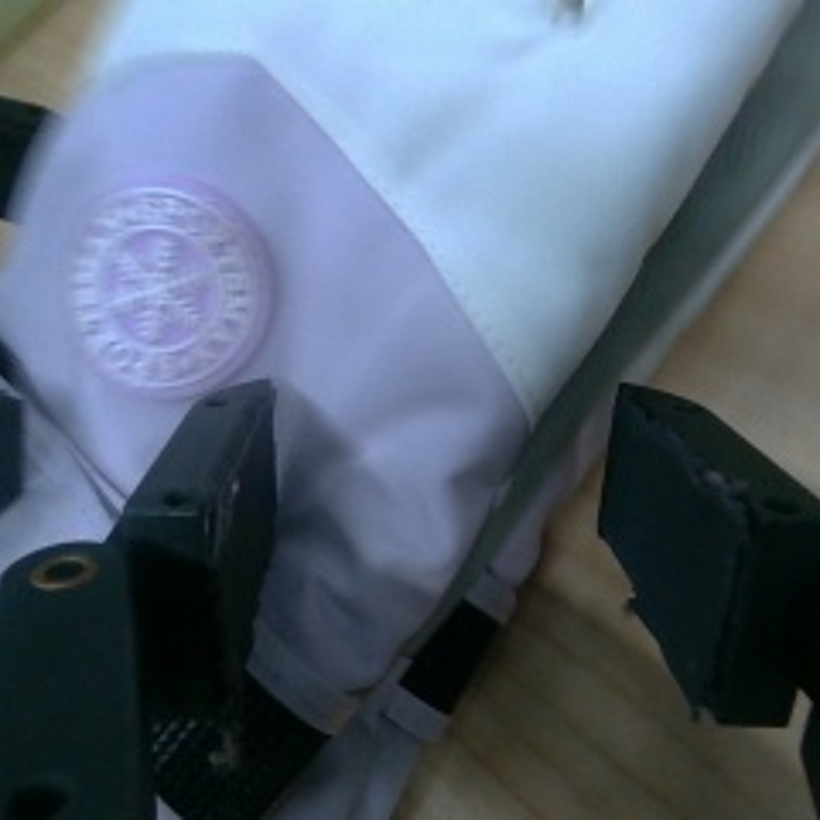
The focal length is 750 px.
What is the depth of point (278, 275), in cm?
9.9
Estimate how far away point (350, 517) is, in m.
0.09
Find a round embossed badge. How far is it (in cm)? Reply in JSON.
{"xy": [169, 264], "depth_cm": 10.0}
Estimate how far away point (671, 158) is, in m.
0.10
